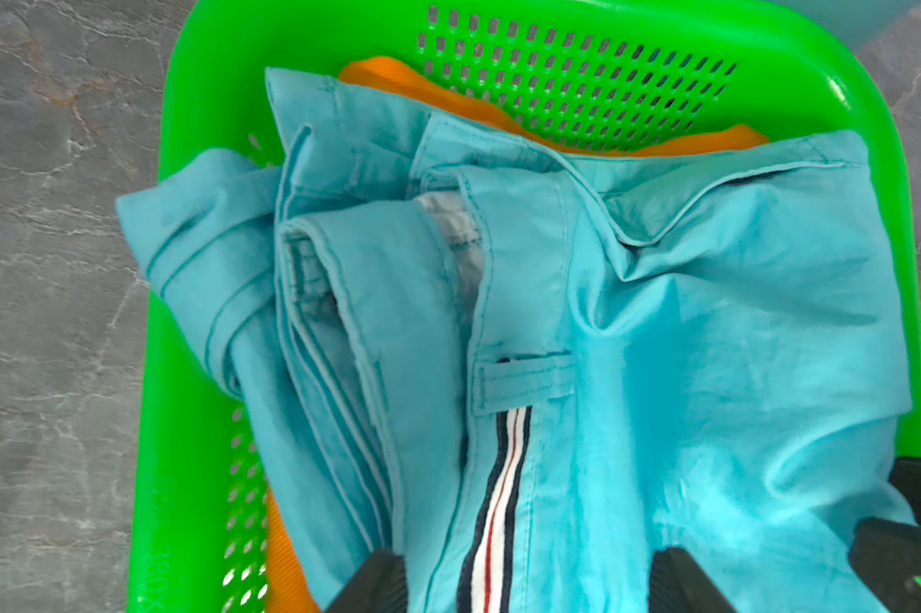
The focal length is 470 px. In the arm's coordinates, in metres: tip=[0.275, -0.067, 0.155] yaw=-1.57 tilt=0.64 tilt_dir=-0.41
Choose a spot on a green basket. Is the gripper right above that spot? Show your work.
Green basket: pixel (638, 57)
Spot straight below the gripper: (473, 504)
Gap right in the picture: about 0.066 m
Gap up in the picture: about 0.151 m
Picture right, in the arm's axes = (cos(yaw), sin(yaw)) = (cos(-1.57), sin(-1.57)) = (0.001, -1.000)
Picture up, in the arm's axes = (-sin(yaw), cos(yaw)) = (1.000, 0.001)
Move = gap right * picture right + gap up * picture up = 0.066 * (0.001, -1.000) + 0.151 * (1.000, 0.001) = (0.151, -0.066) m
New position = tip + move = (0.275, -0.067) + (0.151, -0.066) = (0.426, -0.133) m
Length of the move = sqrt(0.151^2 + (-0.066)^2) = 0.165 m
Lined up (within 0.02 m)? 0.165 >= 0.02, so no
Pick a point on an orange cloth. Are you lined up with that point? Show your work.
Orange cloth: pixel (288, 607)
Spot straight below the gripper: (473, 504)
Gap right in the picture: about -0.054 m
Gap up in the picture: about -0.034 m
Picture right, in the arm's axes = (cos(yaw), sin(yaw)) = (cos(-1.57), sin(-1.57)) = (0.001, -1.000)
Picture up, in the arm's axes = (-sin(yaw), cos(yaw)) = (1.000, 0.001)
Move = gap right * picture right + gap up * picture up = -0.054 * (0.001, -1.000) + (-0.034) * (1.000, 0.001) = (-0.034, 0.054) m
New position = tip + move = (0.275, -0.067) + (-0.034, 0.054) = (0.241, -0.013) m
Length of the move = sqrt((-0.034)^2 + 0.054^2) = 0.064 m
Lined up (within 0.02 m)? 0.064 >= 0.02, so no
